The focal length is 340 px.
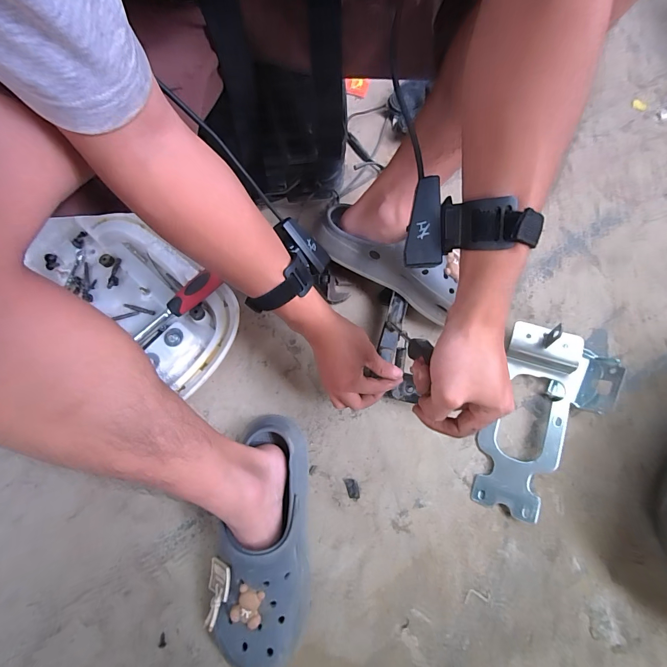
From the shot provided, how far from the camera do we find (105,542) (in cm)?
44.0

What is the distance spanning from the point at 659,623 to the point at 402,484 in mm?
345

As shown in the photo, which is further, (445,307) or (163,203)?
(445,307)

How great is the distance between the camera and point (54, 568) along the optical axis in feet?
1.422

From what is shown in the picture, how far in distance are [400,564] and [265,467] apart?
21.8cm

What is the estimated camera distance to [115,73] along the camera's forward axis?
191 mm

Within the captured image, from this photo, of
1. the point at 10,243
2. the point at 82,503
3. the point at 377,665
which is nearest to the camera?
the point at 10,243

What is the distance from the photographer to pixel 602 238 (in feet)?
1.884

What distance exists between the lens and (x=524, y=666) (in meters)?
0.411

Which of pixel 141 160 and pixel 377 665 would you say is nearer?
pixel 141 160

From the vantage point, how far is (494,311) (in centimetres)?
25.9

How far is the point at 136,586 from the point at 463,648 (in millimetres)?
411

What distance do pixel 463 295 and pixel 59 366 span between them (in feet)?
0.950

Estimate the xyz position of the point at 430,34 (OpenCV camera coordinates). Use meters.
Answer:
(0.092, -0.284, 0.323)

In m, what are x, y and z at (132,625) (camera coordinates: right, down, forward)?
(-0.247, 0.358, 0.418)

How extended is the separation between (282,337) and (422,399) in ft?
0.894

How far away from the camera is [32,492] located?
464mm

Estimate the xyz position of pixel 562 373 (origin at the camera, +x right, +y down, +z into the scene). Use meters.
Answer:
(0.332, 0.058, 0.496)

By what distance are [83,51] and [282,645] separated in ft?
1.712

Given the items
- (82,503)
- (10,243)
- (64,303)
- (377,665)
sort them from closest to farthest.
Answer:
(10,243)
(64,303)
(377,665)
(82,503)

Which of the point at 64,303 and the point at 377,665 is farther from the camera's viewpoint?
the point at 377,665

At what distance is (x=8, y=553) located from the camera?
1.448 ft

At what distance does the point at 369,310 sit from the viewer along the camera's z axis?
0.535m
